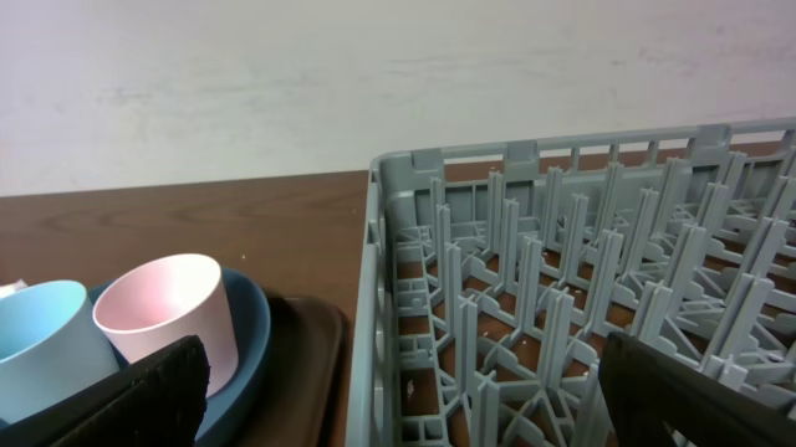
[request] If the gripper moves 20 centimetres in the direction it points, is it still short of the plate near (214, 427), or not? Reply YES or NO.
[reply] NO.
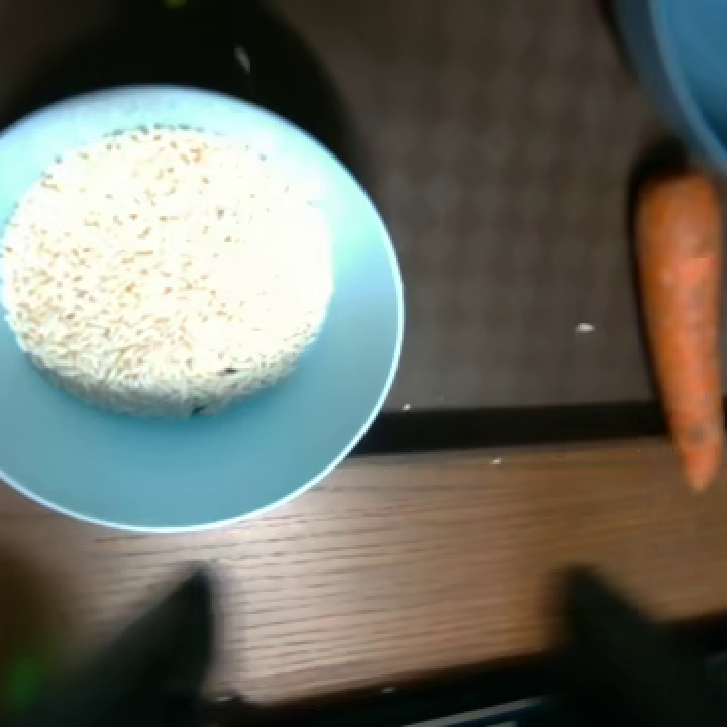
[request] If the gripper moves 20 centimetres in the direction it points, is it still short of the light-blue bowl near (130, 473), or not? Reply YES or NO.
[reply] NO.
